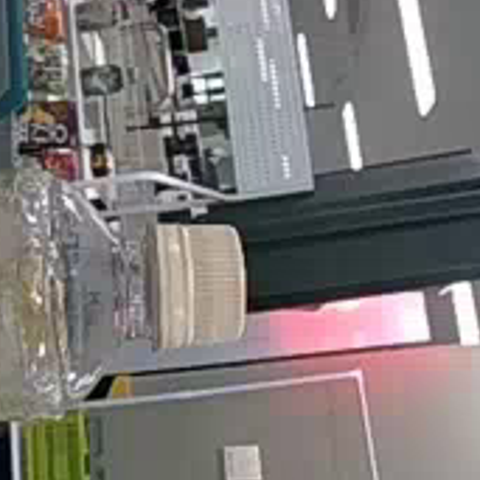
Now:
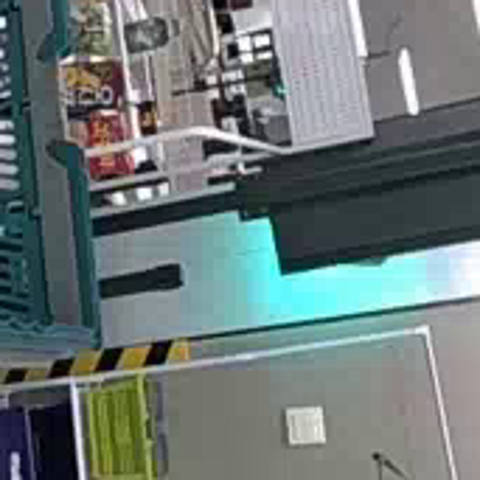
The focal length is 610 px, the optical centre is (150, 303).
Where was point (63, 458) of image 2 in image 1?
out of view
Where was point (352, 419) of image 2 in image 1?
[287, 459]
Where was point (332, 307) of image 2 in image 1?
[272, 348]
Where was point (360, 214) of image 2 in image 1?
[299, 263]
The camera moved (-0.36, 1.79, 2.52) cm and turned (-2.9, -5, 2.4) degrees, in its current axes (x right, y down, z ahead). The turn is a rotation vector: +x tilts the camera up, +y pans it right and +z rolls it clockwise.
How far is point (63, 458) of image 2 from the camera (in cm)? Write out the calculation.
In image 1: out of view, so can't triangulate
Estimated depth ≈ 206.8 cm
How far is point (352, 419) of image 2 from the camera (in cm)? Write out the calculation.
In image 1: (287, 459)
Lens distortion: small
Corrected for the turn = (287, 459) rotated by (2.9, 5, -2.4) degrees = (348, 423)
Shift in x = 348 - 352 = -4 px, too small to triangulate
Estimated depth ≈ 199.6 cm
